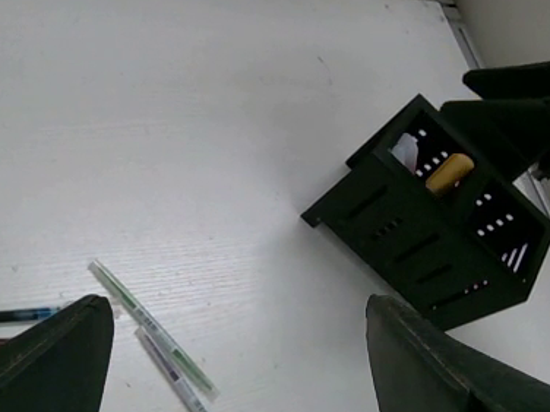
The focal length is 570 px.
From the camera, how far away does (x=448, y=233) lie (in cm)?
49.2

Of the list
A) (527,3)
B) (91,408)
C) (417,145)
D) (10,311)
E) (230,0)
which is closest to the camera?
(91,408)

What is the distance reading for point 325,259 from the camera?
577 mm

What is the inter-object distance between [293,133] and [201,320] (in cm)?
24.3

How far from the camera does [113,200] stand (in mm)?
504

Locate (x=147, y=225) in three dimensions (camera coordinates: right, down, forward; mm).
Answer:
(-114, 18, 508)

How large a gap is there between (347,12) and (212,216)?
379mm

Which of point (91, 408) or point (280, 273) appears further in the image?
point (280, 273)

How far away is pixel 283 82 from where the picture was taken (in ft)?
2.165

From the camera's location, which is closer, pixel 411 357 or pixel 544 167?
pixel 411 357

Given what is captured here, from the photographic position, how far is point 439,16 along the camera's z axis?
86.1 centimetres

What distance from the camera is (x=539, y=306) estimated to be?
691 millimetres

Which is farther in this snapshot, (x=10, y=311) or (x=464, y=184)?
(x=464, y=184)

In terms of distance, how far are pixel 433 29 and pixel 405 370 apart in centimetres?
80.8

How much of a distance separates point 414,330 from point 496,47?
2.863 feet

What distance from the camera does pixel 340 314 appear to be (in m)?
0.556

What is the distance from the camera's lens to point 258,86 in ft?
2.100

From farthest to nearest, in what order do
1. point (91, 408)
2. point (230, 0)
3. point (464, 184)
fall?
point (230, 0) > point (464, 184) > point (91, 408)

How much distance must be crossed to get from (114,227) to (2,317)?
0.119 metres

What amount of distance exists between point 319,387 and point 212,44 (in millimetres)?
381

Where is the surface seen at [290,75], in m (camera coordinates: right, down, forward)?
(0.017, -0.149, 0.669)

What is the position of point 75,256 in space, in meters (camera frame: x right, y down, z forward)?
(-0.165, 0.042, 0.467)

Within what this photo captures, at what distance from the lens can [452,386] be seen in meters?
0.084
